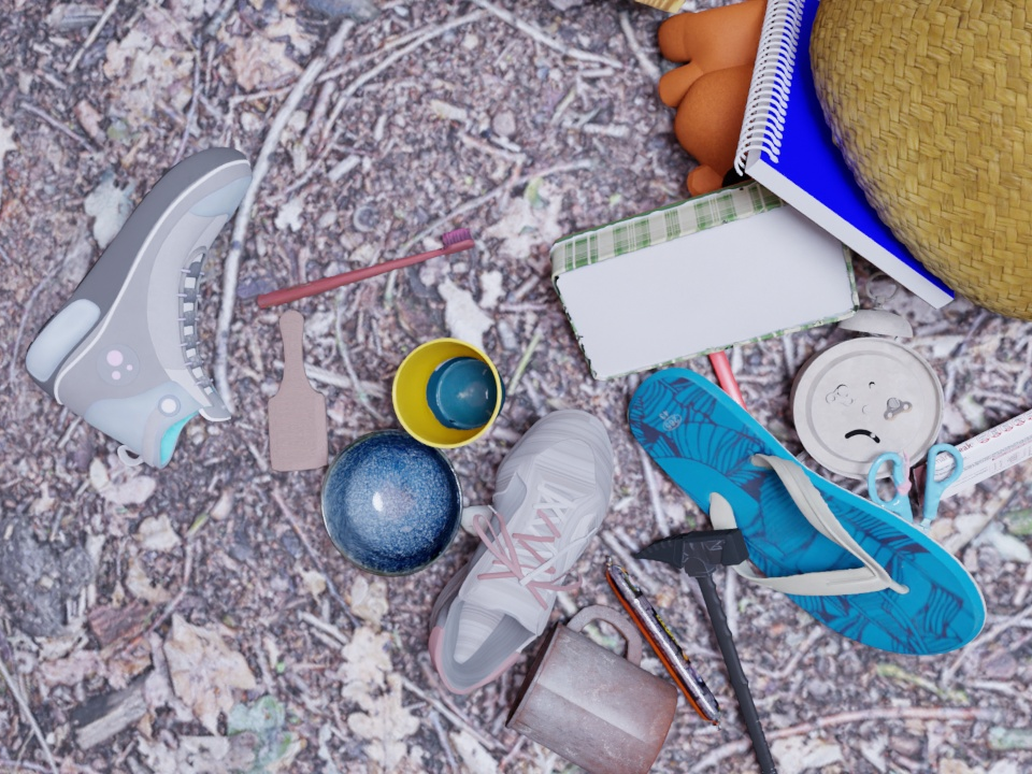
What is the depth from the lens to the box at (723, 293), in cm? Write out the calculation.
Edge pixels: (567, 319), (844, 246)
Real size parallel to the image plane ≈ 21.0 cm
Size in pixels = √((844 − 567)² + (319 − 246)²) = 286 px
Focal length ≈ 990 px
Depth = focal length × real size / size in pixels = 990 × 21.0 / 286 = 72.7 cm
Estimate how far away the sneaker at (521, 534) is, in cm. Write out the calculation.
Edge pixels: (582, 411), (454, 694)
Real size parallel to the image plane ≈ 22.9 cm
Size in pixels = √((582 − 454)² + (694 − 411)²) = 311 px
Depth = focal length × real size / size in pixels = 990 × 22.9 / 311 = 72.9 cm
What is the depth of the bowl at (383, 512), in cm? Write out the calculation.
Edge pixels: (391, 429), (391, 576)
Real size parallel to the image plane ≈ 11.8 cm
Size in pixels = 576 − 429 = 147 px
Depth = focal length × real size / size in pixels = 990 × 11.8 / 147 = 79.5 cm
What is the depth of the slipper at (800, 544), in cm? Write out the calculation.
Edge pixels: (628, 404), (969, 643)
Real size parallel to the image plane ≈ 30.6 cm
Size in pixels = √((969 − 628)² + (643 − 404)²) = 416 px
Depth = focal length × real size / size in pixels = 990 × 30.6 / 416 = 72.8 cm
